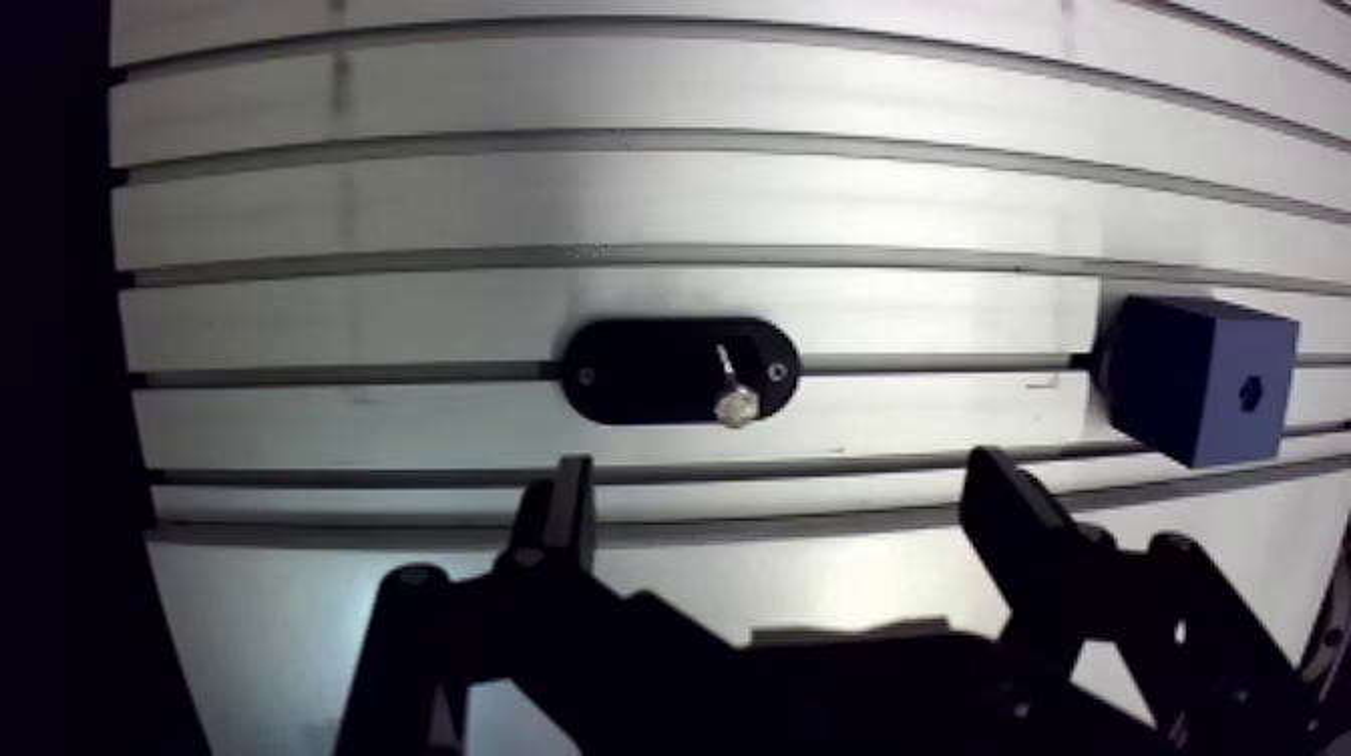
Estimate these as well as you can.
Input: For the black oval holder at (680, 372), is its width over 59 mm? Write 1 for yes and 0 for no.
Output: 0
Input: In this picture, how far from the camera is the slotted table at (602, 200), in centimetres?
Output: 31.9 cm
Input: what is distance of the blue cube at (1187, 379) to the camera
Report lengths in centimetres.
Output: 30.5 cm
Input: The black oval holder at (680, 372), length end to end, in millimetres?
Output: 108 mm
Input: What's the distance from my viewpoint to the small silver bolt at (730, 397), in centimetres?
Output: 29.3 cm
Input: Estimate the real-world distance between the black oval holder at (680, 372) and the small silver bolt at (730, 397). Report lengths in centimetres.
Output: 4.2 cm
